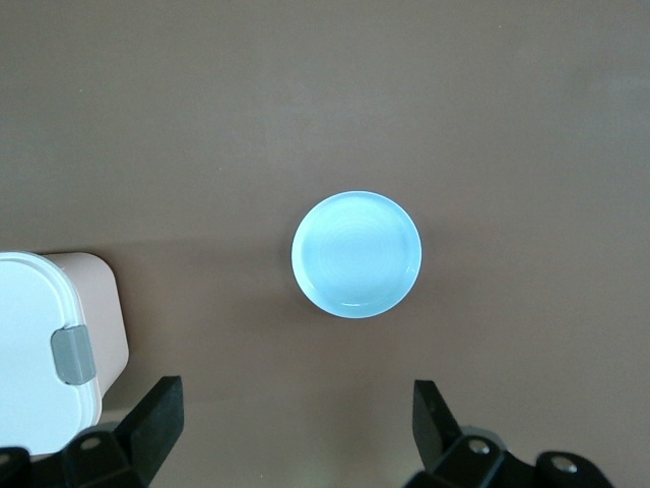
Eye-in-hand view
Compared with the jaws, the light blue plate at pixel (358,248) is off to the right.
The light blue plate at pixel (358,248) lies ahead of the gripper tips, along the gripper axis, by 408 mm.
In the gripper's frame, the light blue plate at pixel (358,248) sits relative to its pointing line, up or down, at 8 mm up.
